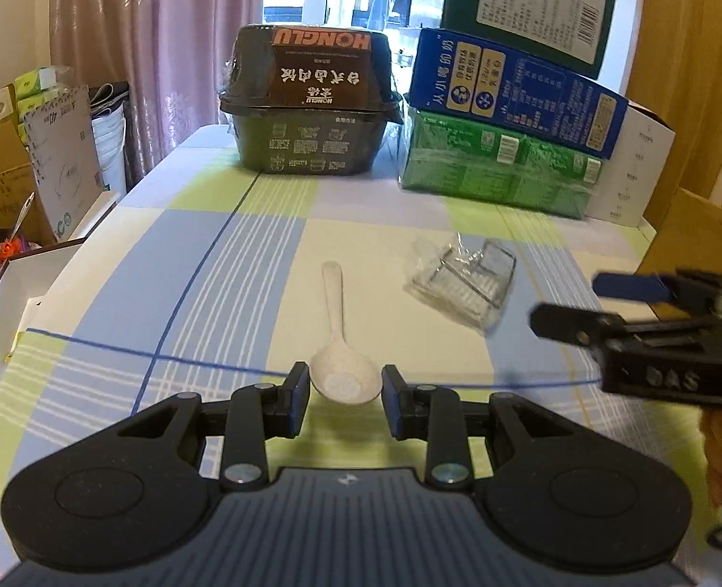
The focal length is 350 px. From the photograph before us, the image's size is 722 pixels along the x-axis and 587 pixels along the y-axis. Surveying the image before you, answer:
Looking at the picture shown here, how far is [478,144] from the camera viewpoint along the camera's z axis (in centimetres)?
34.7

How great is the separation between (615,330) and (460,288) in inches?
5.18

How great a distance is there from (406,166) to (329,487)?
36.4 cm

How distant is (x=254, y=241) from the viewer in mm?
288

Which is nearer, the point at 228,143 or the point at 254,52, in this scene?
the point at 254,52

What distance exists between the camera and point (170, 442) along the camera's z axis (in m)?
0.066

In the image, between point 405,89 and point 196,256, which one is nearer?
point 196,256

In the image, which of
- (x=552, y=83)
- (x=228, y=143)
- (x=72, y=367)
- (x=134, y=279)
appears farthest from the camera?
(x=228, y=143)

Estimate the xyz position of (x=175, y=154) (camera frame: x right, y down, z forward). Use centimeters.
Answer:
(-25.1, -18.9, 40.7)

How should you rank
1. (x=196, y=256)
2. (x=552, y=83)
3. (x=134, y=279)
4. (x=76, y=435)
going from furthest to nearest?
(x=552, y=83) > (x=196, y=256) > (x=134, y=279) > (x=76, y=435)

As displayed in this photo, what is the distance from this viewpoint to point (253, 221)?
0.310 metres

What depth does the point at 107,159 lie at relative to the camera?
0.972 meters

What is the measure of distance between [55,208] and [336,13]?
5.078 ft

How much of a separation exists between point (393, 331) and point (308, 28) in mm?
296

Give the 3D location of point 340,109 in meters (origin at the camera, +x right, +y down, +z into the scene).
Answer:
(-0.020, -0.188, 0.328)

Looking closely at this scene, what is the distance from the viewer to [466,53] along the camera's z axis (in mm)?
287

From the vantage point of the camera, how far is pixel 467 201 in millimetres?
396

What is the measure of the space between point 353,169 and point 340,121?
69 millimetres

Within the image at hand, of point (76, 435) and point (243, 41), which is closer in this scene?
point (76, 435)

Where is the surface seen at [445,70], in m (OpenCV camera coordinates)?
(0.088, -0.226, 0.301)

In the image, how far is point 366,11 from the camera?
1.411m

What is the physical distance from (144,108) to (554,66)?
137.6 cm

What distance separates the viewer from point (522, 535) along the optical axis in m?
0.042
